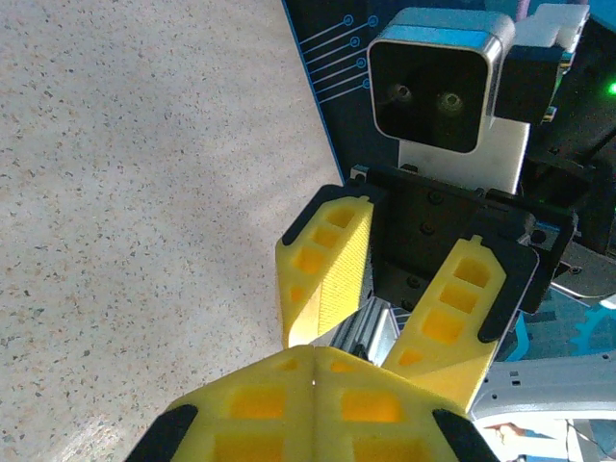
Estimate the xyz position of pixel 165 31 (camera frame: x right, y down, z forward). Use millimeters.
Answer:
(-133, -186, 346)

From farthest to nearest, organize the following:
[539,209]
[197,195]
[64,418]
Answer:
[197,195] → [64,418] → [539,209]

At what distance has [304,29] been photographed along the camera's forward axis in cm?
67.6

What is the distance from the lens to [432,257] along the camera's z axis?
170mm

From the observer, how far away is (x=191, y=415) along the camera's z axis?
61 millimetres

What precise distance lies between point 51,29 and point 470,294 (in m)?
0.297

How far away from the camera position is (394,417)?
6.7cm

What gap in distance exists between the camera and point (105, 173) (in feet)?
0.845

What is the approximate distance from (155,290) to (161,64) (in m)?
0.201

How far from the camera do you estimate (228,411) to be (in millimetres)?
66

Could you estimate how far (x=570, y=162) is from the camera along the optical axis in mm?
188

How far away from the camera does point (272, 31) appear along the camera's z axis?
0.571 m

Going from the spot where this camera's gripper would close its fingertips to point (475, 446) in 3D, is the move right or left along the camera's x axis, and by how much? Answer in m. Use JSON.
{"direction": "right", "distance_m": 0.023}

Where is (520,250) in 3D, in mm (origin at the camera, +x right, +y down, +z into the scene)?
(73, 7, 128)

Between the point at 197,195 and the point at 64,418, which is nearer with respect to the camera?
the point at 64,418

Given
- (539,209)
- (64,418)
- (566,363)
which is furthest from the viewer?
(566,363)

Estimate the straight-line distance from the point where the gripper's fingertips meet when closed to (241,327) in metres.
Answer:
0.270

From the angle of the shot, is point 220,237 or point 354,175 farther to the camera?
point 220,237

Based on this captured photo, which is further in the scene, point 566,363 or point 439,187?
point 566,363

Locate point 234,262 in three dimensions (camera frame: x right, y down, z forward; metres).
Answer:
(-0.071, 0.031, 0.363)

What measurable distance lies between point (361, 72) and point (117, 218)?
0.542m

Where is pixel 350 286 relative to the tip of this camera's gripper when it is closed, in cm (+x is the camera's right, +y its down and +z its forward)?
(1.7, -1.0, 6.9)

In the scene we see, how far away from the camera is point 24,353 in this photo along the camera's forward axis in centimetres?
19.2

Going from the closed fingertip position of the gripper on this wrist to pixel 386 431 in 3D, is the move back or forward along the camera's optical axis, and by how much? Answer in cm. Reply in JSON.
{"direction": "back", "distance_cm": 3.6}

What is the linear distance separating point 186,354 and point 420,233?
207 mm

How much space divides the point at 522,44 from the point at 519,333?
0.723 metres

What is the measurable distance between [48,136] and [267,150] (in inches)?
10.65
